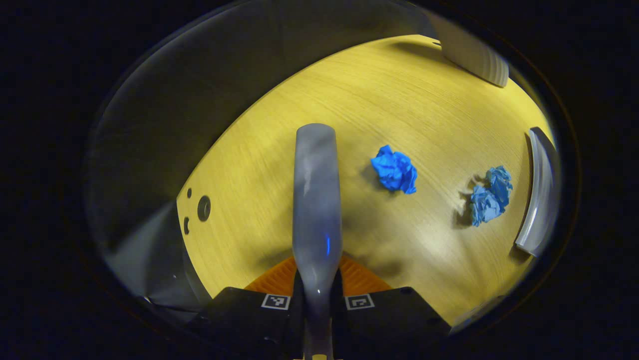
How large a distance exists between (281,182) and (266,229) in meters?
0.060

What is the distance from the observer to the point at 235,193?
192 millimetres

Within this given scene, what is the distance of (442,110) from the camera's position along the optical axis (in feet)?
0.431

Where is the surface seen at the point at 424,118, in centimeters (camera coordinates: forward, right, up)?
(14.0, 12.0, 8.4)

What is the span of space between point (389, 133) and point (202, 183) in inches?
11.99

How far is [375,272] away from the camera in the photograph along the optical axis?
11.3 cm

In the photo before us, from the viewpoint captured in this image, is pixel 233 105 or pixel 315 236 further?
pixel 233 105

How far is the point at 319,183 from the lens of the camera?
0.120 metres

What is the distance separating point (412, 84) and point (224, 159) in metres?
0.317

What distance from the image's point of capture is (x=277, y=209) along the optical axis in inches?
6.38

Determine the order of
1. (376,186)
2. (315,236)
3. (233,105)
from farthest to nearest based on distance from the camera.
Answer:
(233,105) > (376,186) > (315,236)

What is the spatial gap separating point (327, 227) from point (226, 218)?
15.1cm

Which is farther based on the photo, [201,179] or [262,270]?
[201,179]

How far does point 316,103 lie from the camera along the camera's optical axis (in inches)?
7.78

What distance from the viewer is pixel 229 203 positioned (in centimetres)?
19.1

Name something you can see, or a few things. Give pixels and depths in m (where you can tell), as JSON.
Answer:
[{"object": "dustpan", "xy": [538, 200]}, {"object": "desktop", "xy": [279, 164], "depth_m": 0.181}, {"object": "small broom", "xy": [316, 200], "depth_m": 0.115}]

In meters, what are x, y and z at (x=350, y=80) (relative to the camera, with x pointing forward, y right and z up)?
(0.195, 0.048, 0.180)

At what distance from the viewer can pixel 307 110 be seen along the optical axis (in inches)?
7.80
